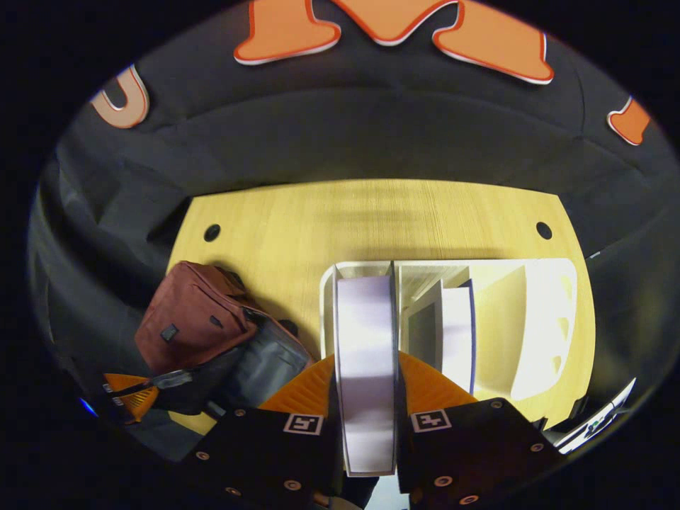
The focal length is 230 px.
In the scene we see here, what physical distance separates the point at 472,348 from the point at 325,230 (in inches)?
15.23

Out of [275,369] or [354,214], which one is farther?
[354,214]

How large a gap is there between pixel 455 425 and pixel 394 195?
508 millimetres

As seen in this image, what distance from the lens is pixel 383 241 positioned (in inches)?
17.98

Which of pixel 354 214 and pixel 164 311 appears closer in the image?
pixel 164 311

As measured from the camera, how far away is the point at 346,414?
0.09 meters

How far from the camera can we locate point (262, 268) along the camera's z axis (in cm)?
46.3

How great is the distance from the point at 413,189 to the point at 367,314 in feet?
1.54

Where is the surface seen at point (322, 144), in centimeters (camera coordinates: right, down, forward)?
(-3.4, -21.7, 35.8)

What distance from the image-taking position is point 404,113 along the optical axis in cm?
26.1

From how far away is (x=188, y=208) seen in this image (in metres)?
0.59

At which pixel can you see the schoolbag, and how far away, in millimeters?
(194, 319), 330 millimeters

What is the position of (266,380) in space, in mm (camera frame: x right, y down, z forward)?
(-132, 242, 328)

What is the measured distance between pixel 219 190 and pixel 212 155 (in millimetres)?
186

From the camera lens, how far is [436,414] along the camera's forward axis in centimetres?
5.8

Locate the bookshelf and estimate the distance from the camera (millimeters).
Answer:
[541,319], 202 millimeters

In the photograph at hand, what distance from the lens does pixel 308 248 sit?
469mm

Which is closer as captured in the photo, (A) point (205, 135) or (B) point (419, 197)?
(A) point (205, 135)

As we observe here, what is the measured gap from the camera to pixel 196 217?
572 millimetres
